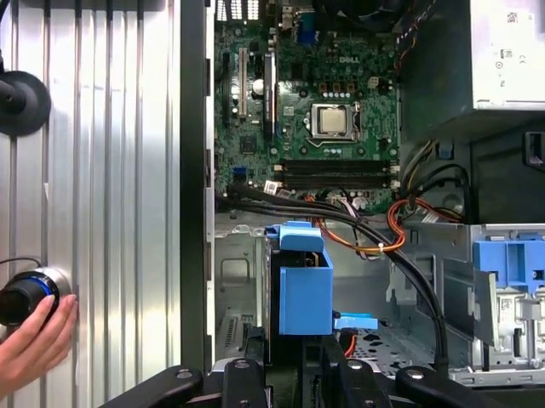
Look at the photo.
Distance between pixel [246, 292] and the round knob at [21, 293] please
10.2 in
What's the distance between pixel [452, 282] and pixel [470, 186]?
They're about 7.5 in apart.
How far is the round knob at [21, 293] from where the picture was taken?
The round knob at [21, 293] sits about 15.0 in away.
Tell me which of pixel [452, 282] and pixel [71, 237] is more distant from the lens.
Pixel [71, 237] is further away.
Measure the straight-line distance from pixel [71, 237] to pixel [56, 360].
Roughly 5.9 in.
